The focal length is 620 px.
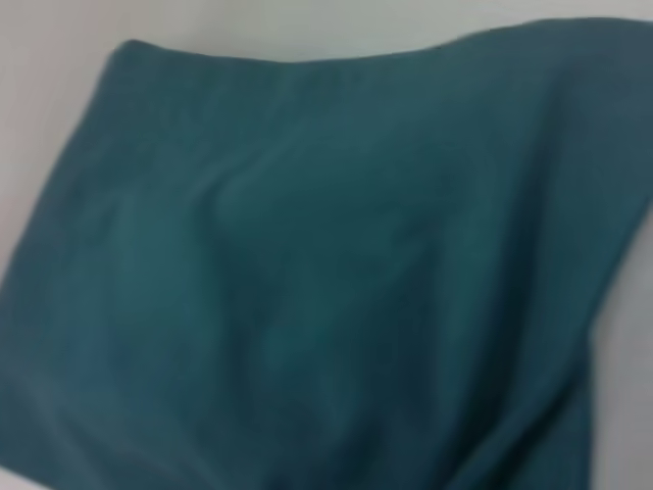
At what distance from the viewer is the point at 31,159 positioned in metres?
0.386

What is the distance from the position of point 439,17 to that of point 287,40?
0.085m

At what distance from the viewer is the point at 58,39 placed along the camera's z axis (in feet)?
1.393

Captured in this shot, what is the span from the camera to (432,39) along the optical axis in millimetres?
301

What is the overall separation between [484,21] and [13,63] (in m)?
0.327

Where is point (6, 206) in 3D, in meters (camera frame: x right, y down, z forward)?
(-0.198, -0.024, 0.378)

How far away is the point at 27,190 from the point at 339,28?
0.210 m

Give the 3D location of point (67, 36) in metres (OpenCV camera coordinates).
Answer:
(-0.179, -0.142, 0.422)

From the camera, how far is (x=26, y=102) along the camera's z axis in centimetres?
41.2

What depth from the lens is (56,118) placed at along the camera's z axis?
39.2 centimetres

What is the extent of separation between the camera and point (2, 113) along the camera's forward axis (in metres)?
0.417

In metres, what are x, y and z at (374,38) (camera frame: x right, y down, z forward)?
(0.021, -0.106, 0.316)

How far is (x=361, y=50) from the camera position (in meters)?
0.316

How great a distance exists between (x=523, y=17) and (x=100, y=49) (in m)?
0.265

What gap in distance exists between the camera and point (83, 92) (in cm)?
39.1

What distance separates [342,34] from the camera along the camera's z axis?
0.325m
